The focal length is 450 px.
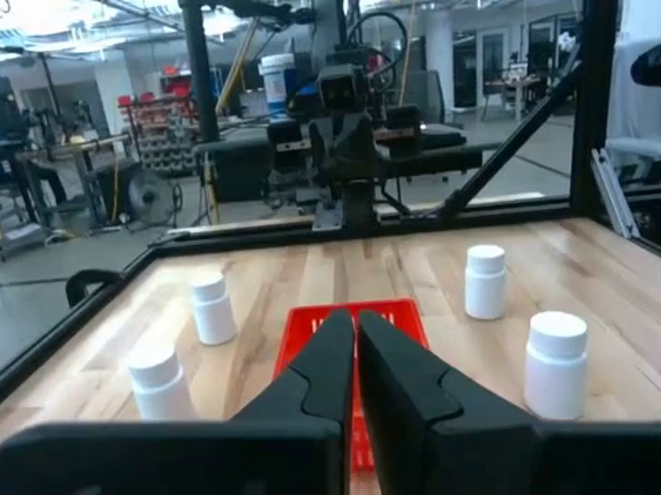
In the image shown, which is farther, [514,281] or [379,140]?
[379,140]

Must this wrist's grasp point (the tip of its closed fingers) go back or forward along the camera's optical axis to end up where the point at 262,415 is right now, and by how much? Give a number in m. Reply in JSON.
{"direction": "back", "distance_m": 0.051}

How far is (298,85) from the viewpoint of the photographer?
510mm

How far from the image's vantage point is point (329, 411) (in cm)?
6.0

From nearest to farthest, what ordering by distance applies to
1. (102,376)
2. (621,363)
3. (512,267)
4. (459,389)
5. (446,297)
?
(459,389) < (621,363) < (102,376) < (446,297) < (512,267)

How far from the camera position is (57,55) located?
10.013ft

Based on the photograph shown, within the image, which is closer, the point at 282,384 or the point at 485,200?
the point at 282,384

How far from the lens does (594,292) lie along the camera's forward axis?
1.279 ft

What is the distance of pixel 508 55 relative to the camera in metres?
2.98

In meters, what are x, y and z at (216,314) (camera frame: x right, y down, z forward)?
(-0.096, 0.056, 0.374)

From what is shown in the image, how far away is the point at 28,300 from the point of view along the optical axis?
2.16 meters

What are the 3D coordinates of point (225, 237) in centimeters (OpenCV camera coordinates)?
(-13.8, -1.3, 58.0)

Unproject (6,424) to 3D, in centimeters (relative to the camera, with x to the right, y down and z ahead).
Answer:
(-24.0, 13.1, 31.6)

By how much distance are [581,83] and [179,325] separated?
55.3 cm

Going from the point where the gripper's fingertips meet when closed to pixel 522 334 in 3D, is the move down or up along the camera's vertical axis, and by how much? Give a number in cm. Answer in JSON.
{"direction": "down", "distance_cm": 4.8}

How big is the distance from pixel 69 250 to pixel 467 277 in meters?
2.90

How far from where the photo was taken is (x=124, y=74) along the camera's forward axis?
125.06 inches

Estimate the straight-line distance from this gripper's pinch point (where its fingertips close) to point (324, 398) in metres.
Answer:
0.05

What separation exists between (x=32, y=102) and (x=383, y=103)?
362.4 centimetres

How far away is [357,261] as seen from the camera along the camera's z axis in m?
0.49

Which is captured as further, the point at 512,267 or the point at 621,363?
the point at 512,267

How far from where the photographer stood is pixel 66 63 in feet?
10.21

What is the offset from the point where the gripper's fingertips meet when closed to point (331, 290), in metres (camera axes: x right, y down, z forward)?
(-0.006, 0.023, 0.329)

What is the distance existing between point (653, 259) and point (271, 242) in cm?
39.9

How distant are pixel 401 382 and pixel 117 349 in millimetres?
382

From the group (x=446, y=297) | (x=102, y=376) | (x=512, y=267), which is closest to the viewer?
(x=102, y=376)

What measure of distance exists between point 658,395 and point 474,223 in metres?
0.28
